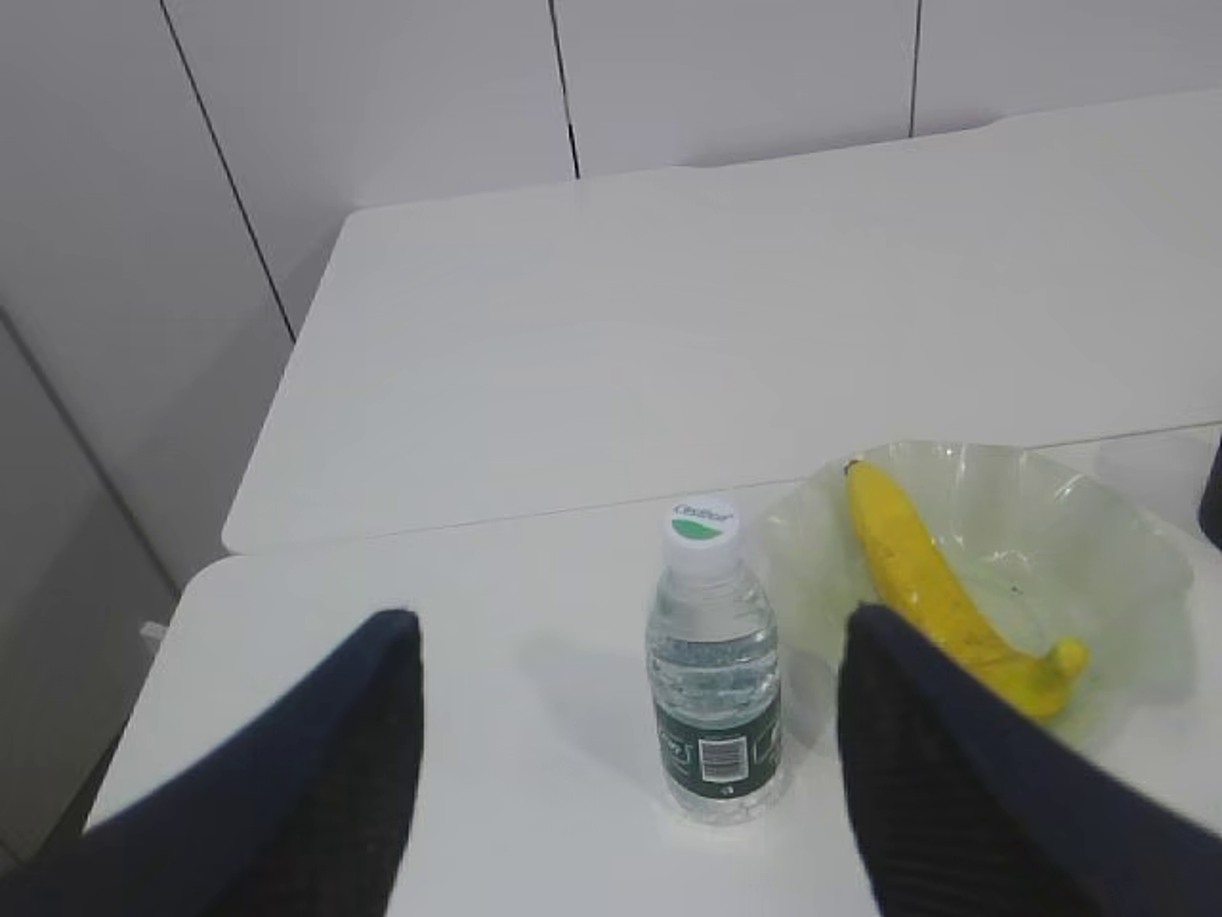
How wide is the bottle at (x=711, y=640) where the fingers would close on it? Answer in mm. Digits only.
55
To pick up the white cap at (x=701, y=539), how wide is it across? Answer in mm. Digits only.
28
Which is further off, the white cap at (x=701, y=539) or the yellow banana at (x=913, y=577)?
yellow banana
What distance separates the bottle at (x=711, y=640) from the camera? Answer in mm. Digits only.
382
